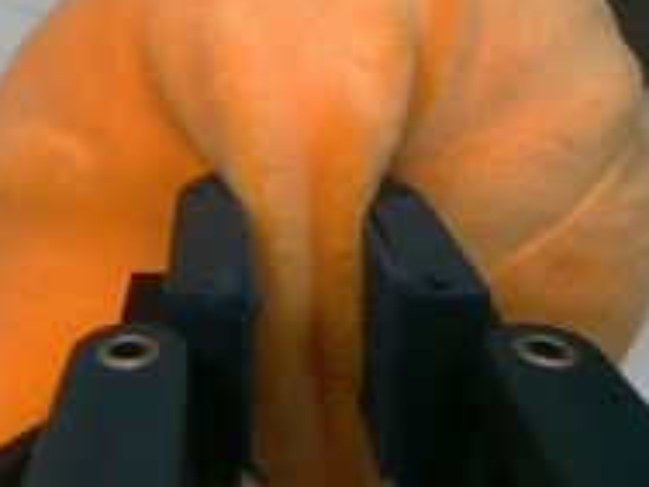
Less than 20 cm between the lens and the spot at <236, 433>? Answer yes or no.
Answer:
yes
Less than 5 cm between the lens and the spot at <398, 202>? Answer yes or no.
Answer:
no
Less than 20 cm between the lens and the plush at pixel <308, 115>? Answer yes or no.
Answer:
yes
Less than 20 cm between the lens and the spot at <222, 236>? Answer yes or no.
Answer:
yes
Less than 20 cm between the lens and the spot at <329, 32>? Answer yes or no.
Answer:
yes
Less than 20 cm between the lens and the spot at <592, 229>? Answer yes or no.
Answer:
yes
